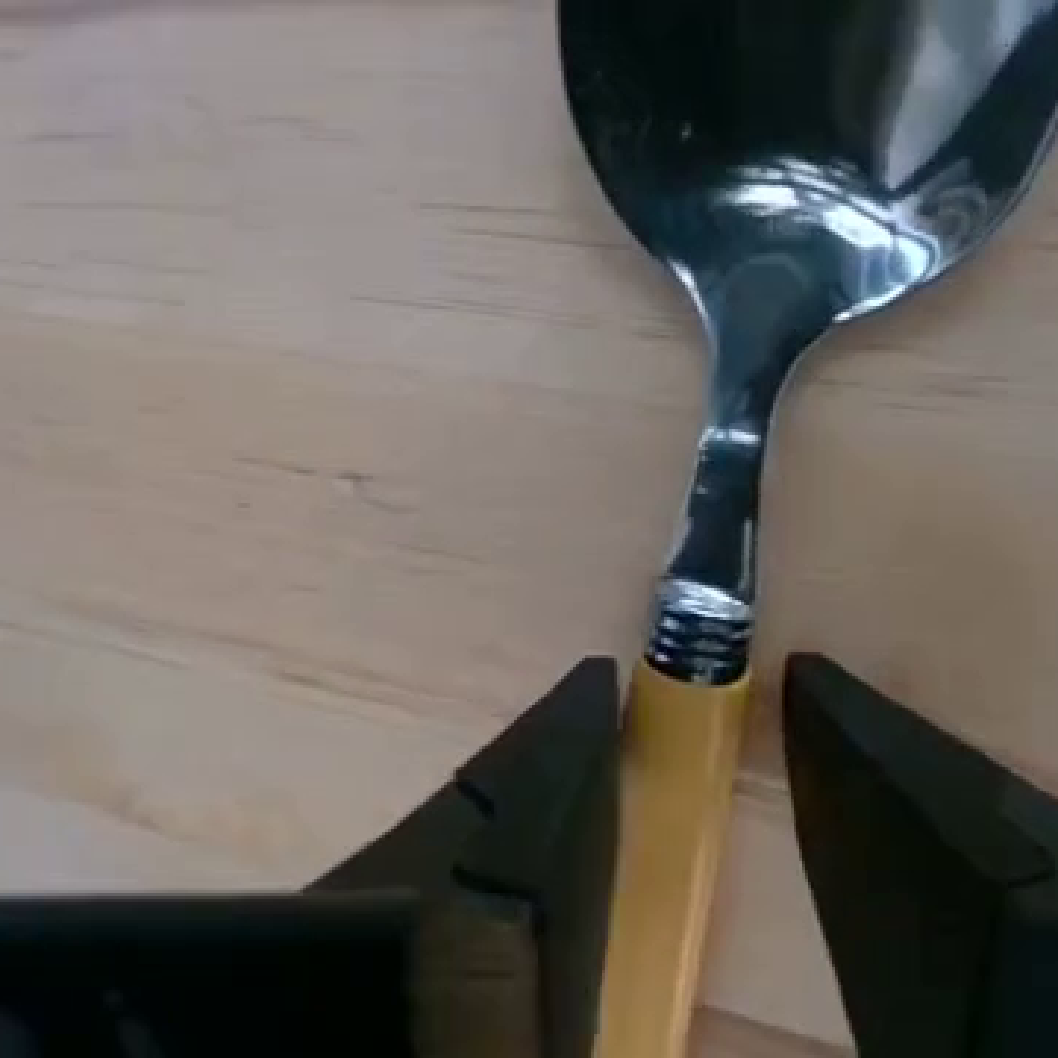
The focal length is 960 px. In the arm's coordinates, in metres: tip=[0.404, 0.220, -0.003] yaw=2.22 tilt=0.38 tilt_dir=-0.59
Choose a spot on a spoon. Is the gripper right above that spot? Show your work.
Spoon: pixel (753, 333)
Where the gripper would land: (719, 693)
Offset right in the picture ~ 0.001 m
Offset up in the picture ~ 0.042 m
Picture right, in the arm's axes = (cos(yaw), sin(yaw)) = (cos(2.22), sin(2.22)) = (-0.605, 0.797)
Picture up, in the arm's axes = (-sin(yaw), cos(yaw)) = (-0.797, -0.605)
Move = offset right * picture right + offset up * picture up = 0.001 * (-0.605, 0.797) + 0.042 * (-0.797, -0.605) = (-0.034, -0.025) m
Target = tip + move = (0.404, 0.220) + (-0.034, -0.025) = (0.370, 0.195) m
Distance to move = sqrt((-0.034)**2 + (-0.025)**2) = 0.042 m
Lined up (within 0.02 m)? 0.042 >= 0.02, so no
